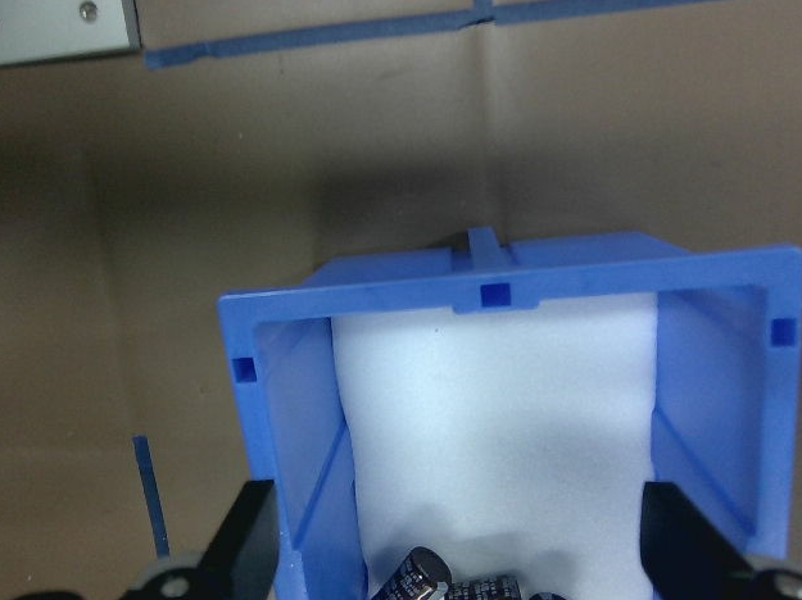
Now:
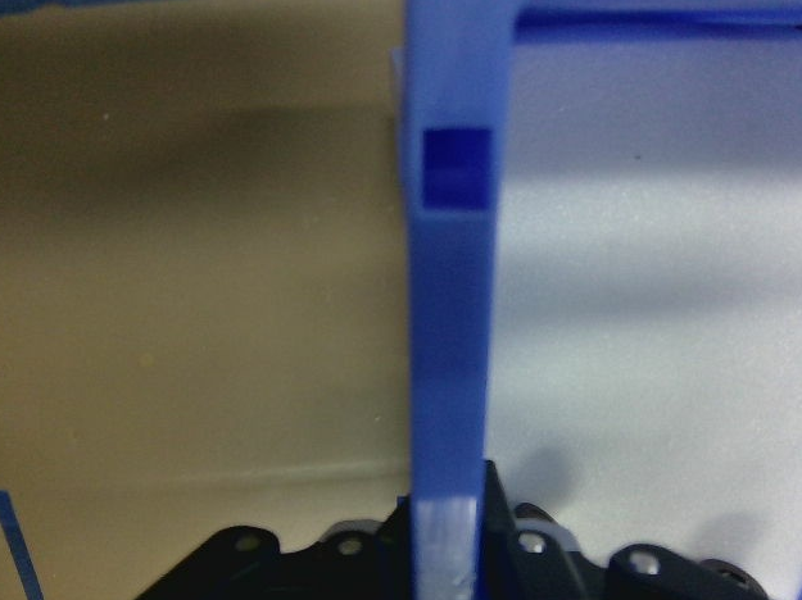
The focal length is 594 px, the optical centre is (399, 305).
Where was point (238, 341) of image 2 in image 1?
hidden
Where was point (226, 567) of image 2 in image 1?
on the gripper
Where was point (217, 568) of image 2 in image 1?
on the gripper
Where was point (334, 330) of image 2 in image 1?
hidden
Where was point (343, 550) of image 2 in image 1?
on the gripper
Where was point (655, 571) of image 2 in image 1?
on the gripper
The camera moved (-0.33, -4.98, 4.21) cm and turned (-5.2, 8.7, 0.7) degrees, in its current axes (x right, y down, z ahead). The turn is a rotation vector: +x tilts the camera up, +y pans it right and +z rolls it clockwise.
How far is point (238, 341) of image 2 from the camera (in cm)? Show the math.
In image 1: hidden, so can't triangulate
Estimated depth ~ 29.8 cm
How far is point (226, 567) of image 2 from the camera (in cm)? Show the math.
In image 1: it moves with the camera, so can't triangulate
Estimated depth ~ 10.5 cm
